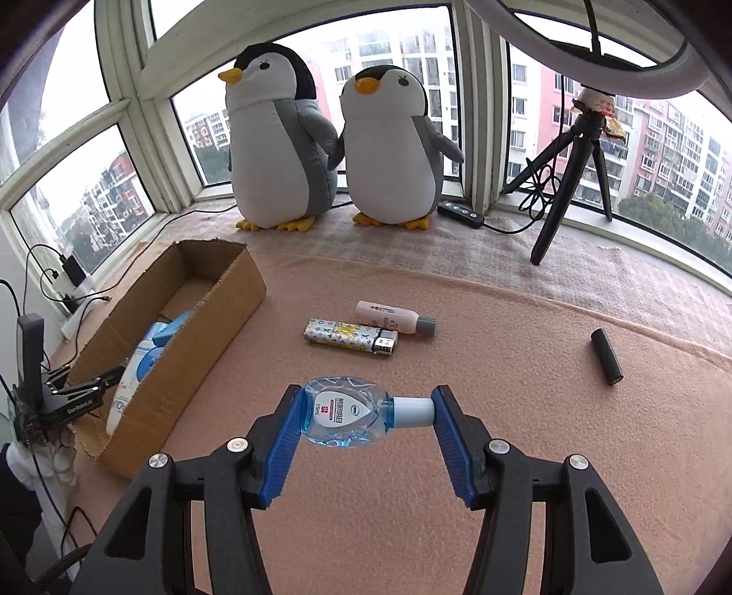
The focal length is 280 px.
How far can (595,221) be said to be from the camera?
303 mm

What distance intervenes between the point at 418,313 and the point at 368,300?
5.2cm

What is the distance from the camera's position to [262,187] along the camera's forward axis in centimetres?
35.4

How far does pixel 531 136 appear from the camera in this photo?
0.284 m

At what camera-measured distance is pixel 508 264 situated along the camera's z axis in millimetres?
289

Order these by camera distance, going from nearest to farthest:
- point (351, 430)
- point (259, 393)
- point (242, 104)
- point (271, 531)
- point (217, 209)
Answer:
1. point (351, 430)
2. point (271, 531)
3. point (259, 393)
4. point (242, 104)
5. point (217, 209)

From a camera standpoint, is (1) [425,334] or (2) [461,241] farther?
(2) [461,241]

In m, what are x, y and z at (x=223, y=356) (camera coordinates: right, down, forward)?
(-0.145, 0.039, 0.257)

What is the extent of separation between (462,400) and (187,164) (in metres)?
0.775

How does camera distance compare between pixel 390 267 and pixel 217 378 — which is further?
pixel 390 267

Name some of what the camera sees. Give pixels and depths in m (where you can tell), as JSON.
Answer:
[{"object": "small clear blue bottle", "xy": [341, 412]}, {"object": "tripod", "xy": [572, 167], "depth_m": 0.211}, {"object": "grey cap", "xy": [426, 327], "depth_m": 0.230}, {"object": "box", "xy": [214, 315], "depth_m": 0.233}, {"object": "black cylinder", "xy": [606, 350], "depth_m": 0.182}, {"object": "patterned lighter", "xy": [349, 336], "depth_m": 0.239}]

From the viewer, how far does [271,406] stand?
0.216 meters

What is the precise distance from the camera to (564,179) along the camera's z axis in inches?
8.78

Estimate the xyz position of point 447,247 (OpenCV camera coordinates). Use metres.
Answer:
(0.095, -0.083, 0.320)

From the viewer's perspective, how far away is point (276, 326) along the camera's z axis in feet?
0.895

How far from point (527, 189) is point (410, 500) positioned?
420mm

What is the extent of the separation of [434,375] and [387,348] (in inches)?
1.74

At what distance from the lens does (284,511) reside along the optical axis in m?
0.159
